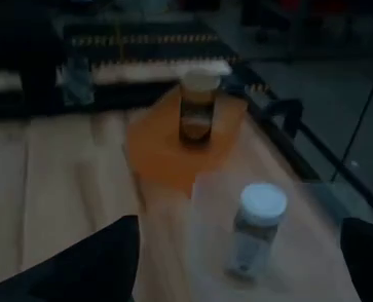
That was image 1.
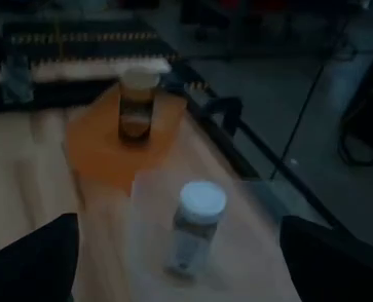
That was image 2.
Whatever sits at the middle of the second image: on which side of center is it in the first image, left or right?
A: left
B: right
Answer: B
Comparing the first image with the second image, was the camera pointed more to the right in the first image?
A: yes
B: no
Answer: B
